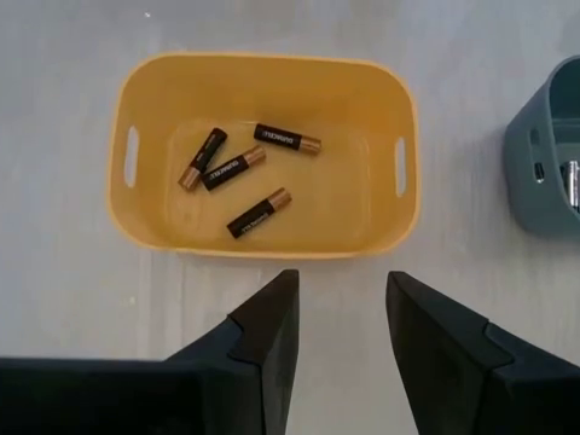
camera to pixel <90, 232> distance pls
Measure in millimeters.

around 244 millimeters

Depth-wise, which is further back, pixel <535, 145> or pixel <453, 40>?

pixel <453, 40>

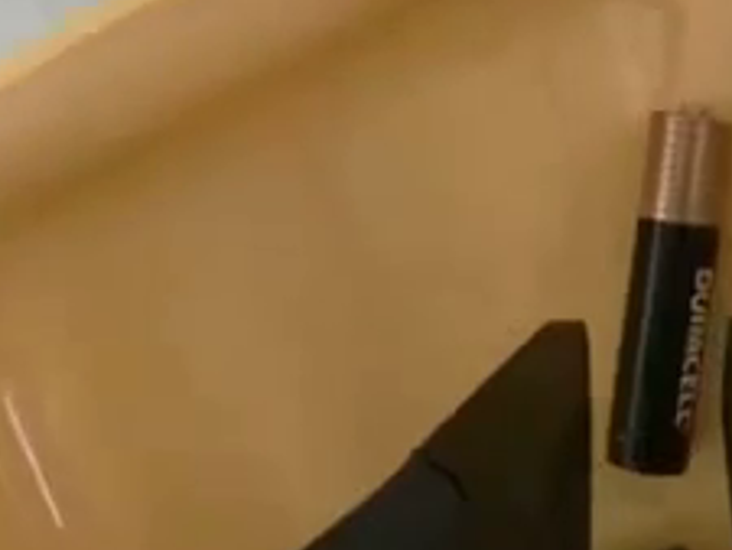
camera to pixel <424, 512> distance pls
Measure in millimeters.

around 68 millimeters

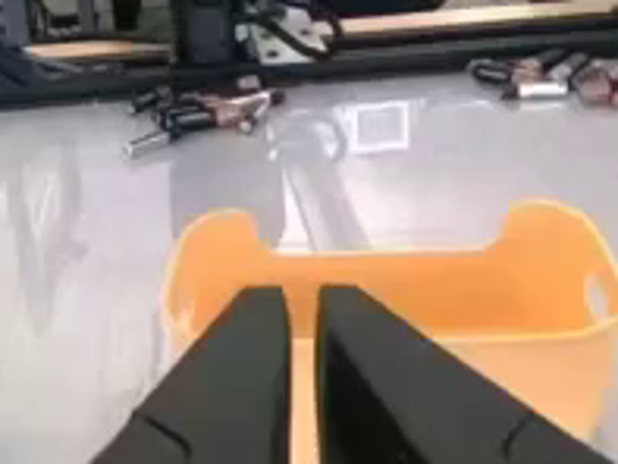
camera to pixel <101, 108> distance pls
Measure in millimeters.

around 700 millimeters

